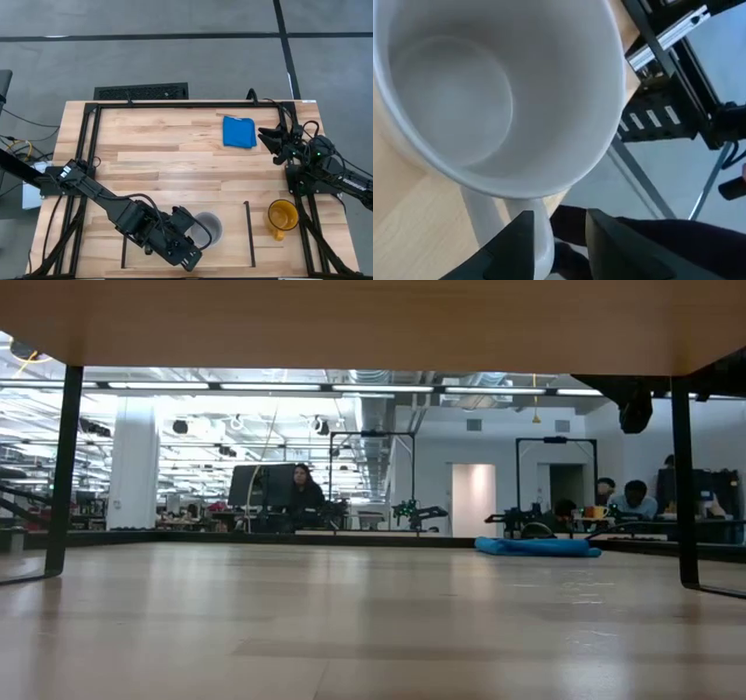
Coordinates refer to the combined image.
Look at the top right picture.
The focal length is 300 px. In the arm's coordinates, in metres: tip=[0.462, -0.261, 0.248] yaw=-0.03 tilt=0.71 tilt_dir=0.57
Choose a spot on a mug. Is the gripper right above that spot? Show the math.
Mug: pixel (491, 93)
Where the gripper would land: (456, 205)
Error right in the picture ~ 0.020 m
Error up in the picture ~ 0.072 m
Picture right, in the arm's axes = (cos(yaw), sin(yaw)) = (cos(-0.03), sin(-0.03)) = (1.000, -0.030)
Picture up, in the arm's axes = (-sin(yaw), cos(yaw)) = (0.030, 1.000)
Move = error right * picture right + error up * picture up = 0.020 * (1.000, -0.030) + 0.072 * (0.030, 1.000) = (0.022, 0.071) m
New position = tip + move = (0.462, -0.261) + (0.022, 0.071) = (0.484, -0.190) m
Distance to move = sqrt(0.022**2 + 0.071**2) = 0.074 m
Lined up (within 0.02 m)? 0.074 >= 0.02, so no
